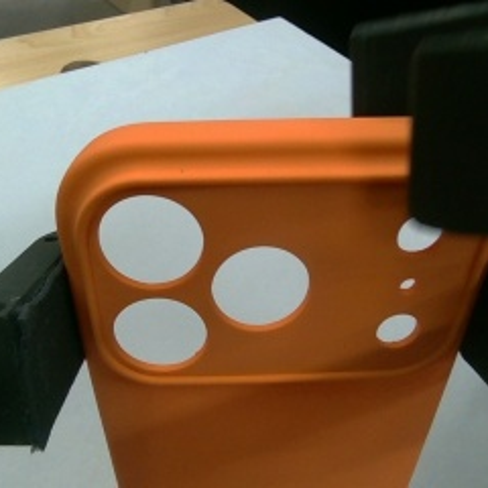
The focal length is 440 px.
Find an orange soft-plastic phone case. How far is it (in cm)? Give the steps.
Pixel: (297, 403)
Endpoints: (76, 302), (470, 302)
Span in pixels = 470 − 76 = 394 px
Actual span ≈ 6.6 cm
Distance from the camera = focal length × actual span ÷ span in pixels = 440 × 6.6 ÷ 394 = 7.4 cm
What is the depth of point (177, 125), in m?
0.062
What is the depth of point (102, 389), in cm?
8.1
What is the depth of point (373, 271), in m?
0.068
